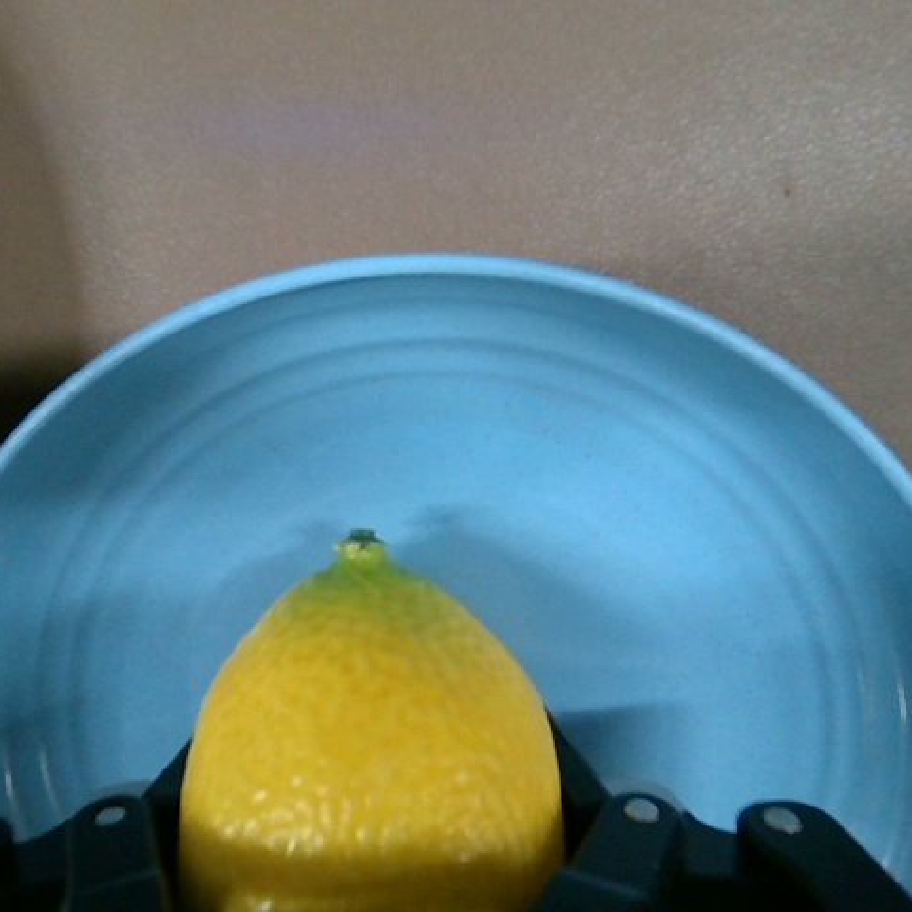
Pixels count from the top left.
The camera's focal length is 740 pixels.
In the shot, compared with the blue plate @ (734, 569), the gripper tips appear lower.
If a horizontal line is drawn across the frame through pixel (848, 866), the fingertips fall above it.
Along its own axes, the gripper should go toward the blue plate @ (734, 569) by 65 mm to the right and 43 mm up.
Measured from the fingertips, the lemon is 71 mm away.
